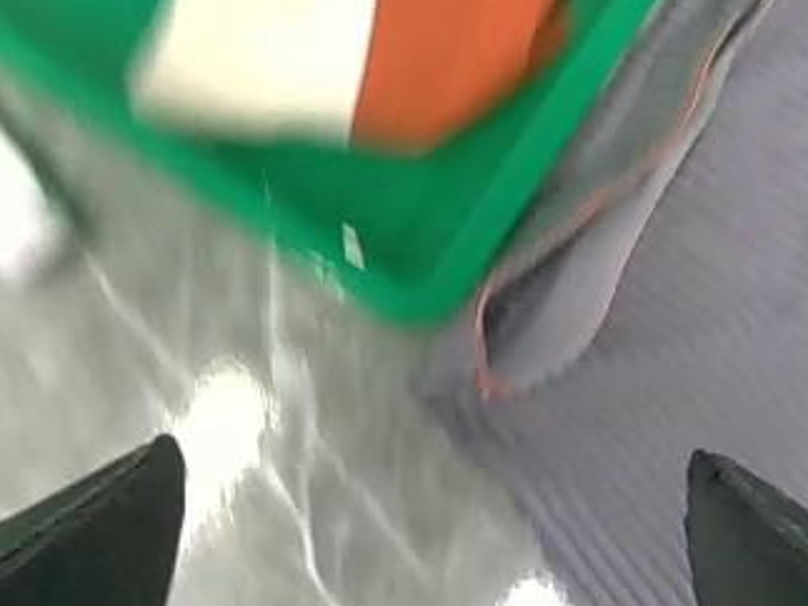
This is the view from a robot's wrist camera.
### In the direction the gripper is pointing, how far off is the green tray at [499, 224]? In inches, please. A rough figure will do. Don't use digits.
five inches

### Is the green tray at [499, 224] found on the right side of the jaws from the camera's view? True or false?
true

